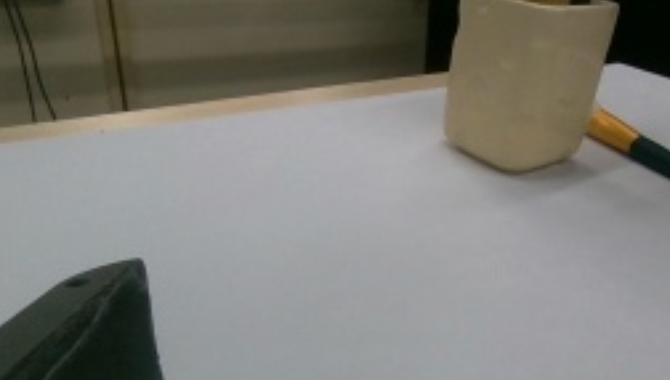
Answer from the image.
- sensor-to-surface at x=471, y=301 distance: 10.3 inches
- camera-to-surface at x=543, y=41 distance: 13.5 inches
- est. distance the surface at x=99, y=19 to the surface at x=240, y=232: 51.1 inches
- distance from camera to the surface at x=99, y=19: 56.2 inches
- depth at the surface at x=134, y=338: 3.4 inches
